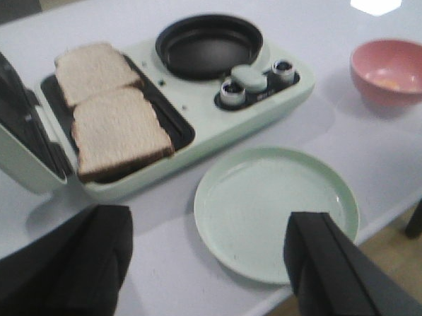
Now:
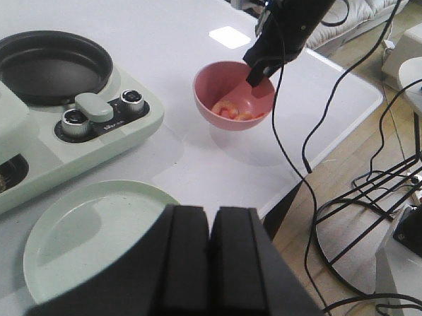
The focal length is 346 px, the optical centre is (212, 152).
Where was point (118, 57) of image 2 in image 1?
[267, 31]
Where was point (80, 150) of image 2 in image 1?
[236, 118]
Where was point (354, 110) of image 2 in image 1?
out of view
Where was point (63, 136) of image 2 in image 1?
[222, 106]
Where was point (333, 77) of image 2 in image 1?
out of view
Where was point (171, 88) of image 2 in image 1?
[320, 56]
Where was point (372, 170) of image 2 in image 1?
out of view
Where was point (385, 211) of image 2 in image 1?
out of view
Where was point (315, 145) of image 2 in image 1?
out of view
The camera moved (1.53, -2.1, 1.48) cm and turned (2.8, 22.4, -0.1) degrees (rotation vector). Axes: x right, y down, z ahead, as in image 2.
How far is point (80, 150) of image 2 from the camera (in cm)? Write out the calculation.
Match in image 1: (236, 118)
Lens distortion: small
Without the rotation = (236, 118) rotated by (-2.8, -22.4, 0.1) degrees = (97, 134)
Parallax in x = 97 − 80 = 17 px
Pixels from centre = 97 − 212 = -115 px
Depth = (focal length × move right − pixels from centre × move ahead) / parallax = (346 × 1.53 − (-115) × 1.48) / 17 = (529.38 − (-170.2)) / 17 = 699.58 / 17 = 41.2 cm
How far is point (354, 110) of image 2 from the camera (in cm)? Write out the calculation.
Match in image 1: out of view, so can't triangulate
Depth ≈ 73.1 cm
